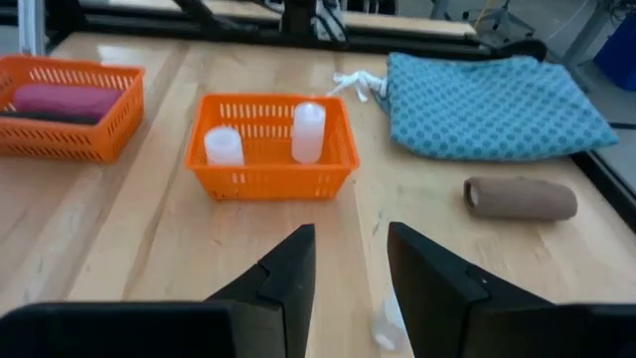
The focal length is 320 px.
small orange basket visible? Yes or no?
yes

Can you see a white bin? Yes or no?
no

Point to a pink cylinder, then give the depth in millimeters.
(64, 99), 337 millimetres

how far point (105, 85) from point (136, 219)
roughly 178 millimetres

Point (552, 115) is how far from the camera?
roughly 390 millimetres

